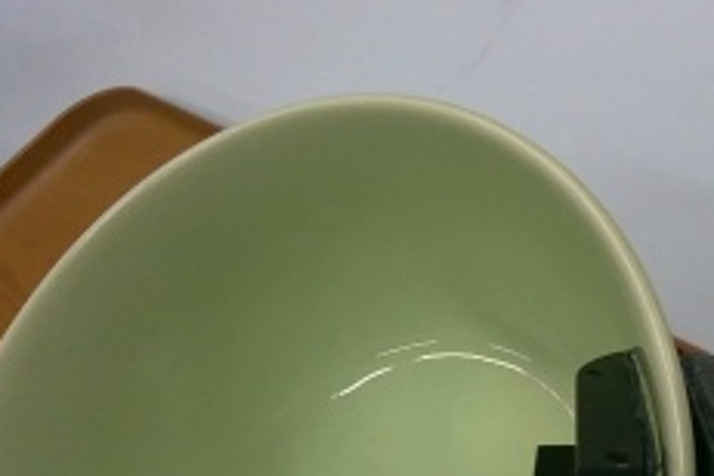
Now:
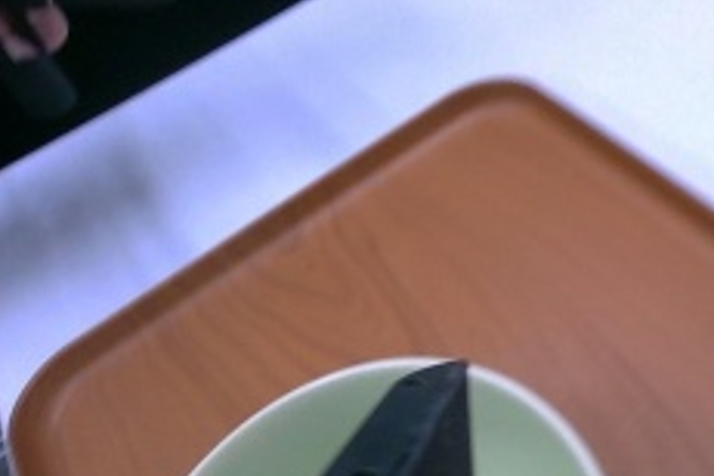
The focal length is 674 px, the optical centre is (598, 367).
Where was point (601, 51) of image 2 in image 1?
[212, 45]
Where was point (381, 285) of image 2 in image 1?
[19, 309]
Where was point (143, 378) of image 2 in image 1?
out of view
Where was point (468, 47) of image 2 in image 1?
[90, 69]
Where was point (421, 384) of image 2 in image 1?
on the gripper
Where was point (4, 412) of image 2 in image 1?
out of view
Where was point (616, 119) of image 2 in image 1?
[227, 104]
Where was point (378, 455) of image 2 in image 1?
on the gripper
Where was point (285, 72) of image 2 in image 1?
out of view
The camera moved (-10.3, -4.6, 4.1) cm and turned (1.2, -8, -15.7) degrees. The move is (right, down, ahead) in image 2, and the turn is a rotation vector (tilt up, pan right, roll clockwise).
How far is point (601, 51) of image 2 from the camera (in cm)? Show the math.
Same point in image 1: (212, 45)
Lens distortion: small
With the camera's turn undone = (212, 45) rotated by (-1.2, 8, 15.7) degrees = (421, 6)
Disparity in x = 421 - 601 = -180 px
Pixels from centre = 421 - 598 = -177 px
Depth = (focal length * move right - pixels from centre * move ahead) / disparity = (674 * (-10.3) - (-177) * 4.1) / (-180) = (-6942.2 - (-725.7)) / (-180) = -6216.5 / (-180) = 34.5 cm
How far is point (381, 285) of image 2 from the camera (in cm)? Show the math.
Same point in image 1: (19, 309)
Lens distortion: small
With the camera's turn undone = (19, 309) rotated by (-1.2, 8, 15.7) degrees = (197, 201)
Disparity in x = 197 - 381 = -184 px
Pixels from centre = 197 - 598 = -401 px
Depth = (focal length * move right - pixels from centre * move ahead) / disparity = (674 * (-10.3) - (-401) * 4.1) / (-184) = (-6942.2 - (-1644.1)) / (-184) = -5298.1 / (-184) = 28.8 cm
